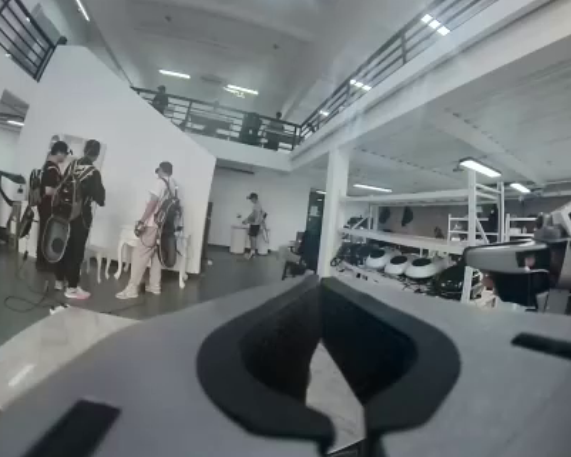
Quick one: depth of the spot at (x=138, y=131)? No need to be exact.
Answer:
Roughly 304 centimetres
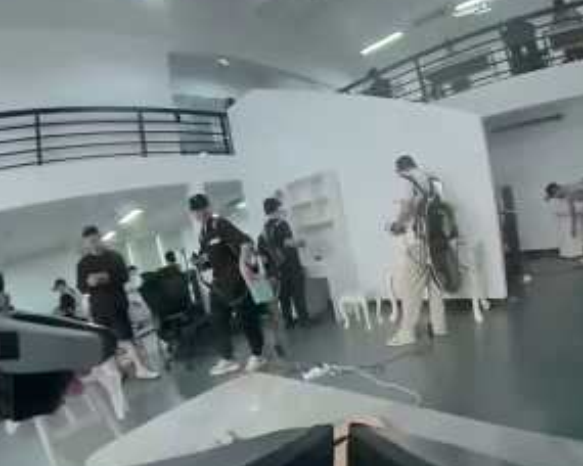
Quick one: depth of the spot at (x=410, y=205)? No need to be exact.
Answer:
Roughly 263 centimetres
